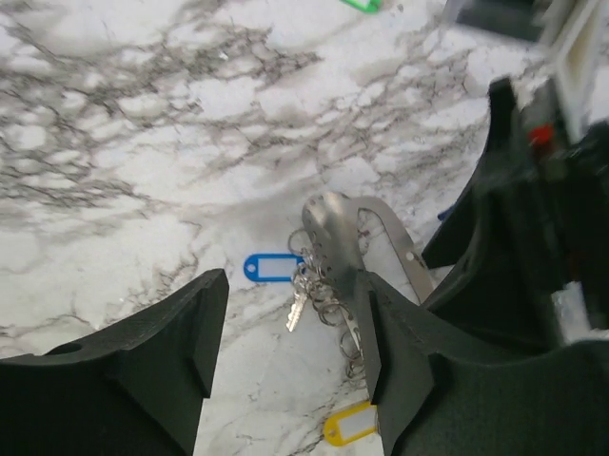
pixel (545,251) → pixel (459,275) length (cm) = 4.0
spatial distance pixel (52,256) to pixel (252,21) (cm) = 26.8
pixel (52,256) distance from lens (cm) = 27.8
